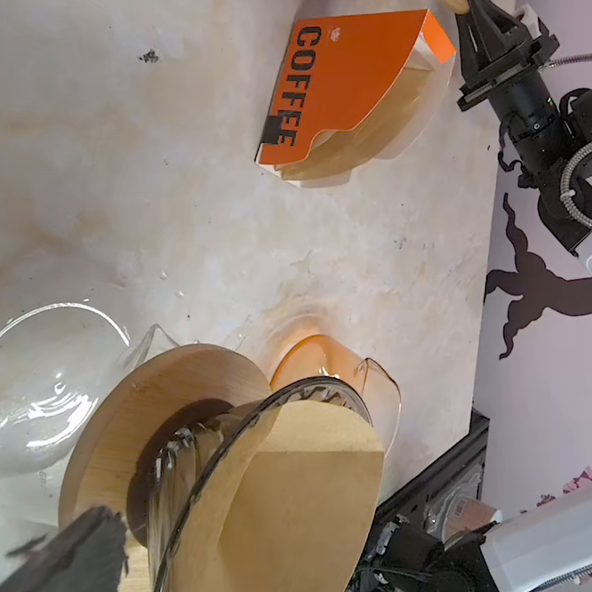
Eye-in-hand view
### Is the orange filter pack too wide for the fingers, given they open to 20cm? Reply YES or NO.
NO

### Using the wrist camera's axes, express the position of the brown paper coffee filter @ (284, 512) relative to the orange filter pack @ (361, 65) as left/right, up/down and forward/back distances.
Left 3cm, down 22cm, back 13cm

